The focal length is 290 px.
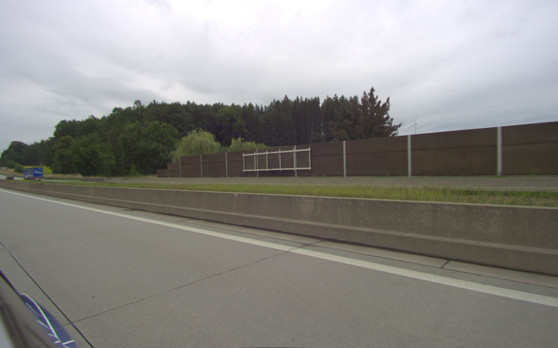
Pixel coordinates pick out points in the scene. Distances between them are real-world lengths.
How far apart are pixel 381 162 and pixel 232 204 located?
2002cm

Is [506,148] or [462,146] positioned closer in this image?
[506,148]

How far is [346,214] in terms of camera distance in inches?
255

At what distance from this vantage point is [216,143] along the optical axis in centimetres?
6344

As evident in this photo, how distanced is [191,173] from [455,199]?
43345mm

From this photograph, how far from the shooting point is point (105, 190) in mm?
16152

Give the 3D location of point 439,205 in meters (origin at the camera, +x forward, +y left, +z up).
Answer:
(5.27, -3.00, -0.57)

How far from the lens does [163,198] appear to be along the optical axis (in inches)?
465

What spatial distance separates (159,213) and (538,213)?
11460 mm

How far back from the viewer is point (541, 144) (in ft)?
62.0

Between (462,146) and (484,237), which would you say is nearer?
(484,237)

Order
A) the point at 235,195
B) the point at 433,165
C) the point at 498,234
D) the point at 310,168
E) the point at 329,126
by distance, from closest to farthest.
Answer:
the point at 498,234, the point at 235,195, the point at 433,165, the point at 310,168, the point at 329,126

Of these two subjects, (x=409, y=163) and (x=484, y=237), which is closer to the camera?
(x=484, y=237)

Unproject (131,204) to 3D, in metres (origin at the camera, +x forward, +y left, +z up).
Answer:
(13.72, 6.76, -1.44)

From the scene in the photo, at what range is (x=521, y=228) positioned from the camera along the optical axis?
4.50m

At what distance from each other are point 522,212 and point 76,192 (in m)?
23.0

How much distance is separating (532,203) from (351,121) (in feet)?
94.3

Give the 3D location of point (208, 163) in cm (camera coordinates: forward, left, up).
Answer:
(4271, 977, 142)

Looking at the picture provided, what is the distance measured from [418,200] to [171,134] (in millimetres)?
72011

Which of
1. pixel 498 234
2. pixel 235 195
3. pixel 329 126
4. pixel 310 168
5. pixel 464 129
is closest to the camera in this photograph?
pixel 498 234

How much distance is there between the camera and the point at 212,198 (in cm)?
968

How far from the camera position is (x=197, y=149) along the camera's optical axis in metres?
60.8

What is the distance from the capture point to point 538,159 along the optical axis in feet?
62.4
